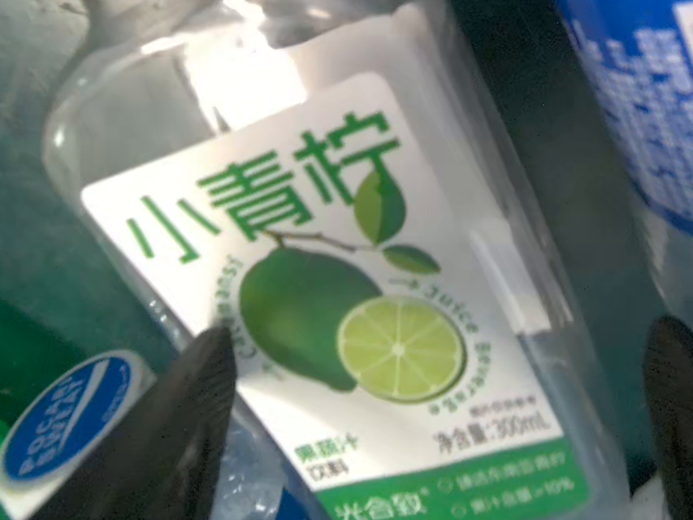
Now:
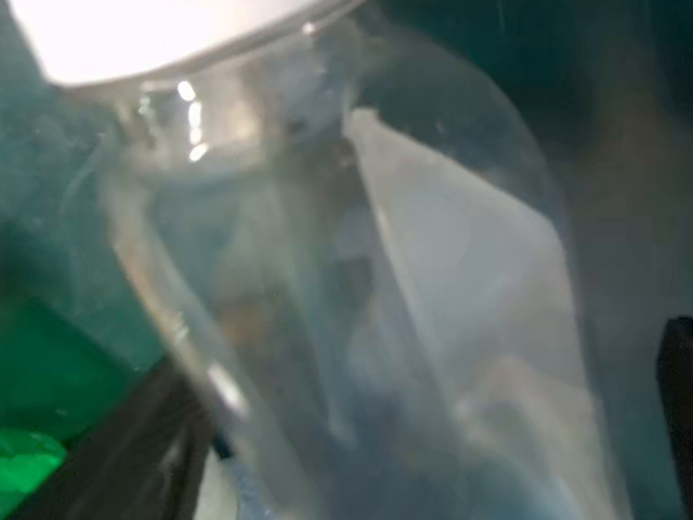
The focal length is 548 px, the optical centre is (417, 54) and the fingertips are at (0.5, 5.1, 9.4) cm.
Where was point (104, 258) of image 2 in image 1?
[22, 228]
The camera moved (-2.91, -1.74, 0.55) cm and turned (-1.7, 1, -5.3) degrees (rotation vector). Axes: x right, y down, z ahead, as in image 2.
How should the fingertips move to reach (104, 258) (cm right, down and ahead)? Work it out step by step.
In image 1: (22, 228)
Lens distortion: small
Corrected for the turn = (22, 228) rotated by (1.7, -1, 5.3) degrees = (-3, 175)
Disparity in x = -3 − 104 = -107 px
Pixels from centre = -3 − 417 = -420 px
Depth = (focal length × move right − pixels from centre × move ahead) / disparity = (548 × (-2.91) − (-420) × 0.55) / (-107) = (-1594.68 − (-231)) / (-107) = -1363.68 / (-107) = 12.7 cm
Right of the camera ≈ -7.3 cm
Down from the camera ≈ 4.4 cm
From the fingertips = (right, down, depth) − fingertips = (-7.3, 4.4, 12.7) − (0.5, 5.1, 9.4) = (-7.8, -0.7, 3.3) cm
Would the fingertips close on that exact spot? no
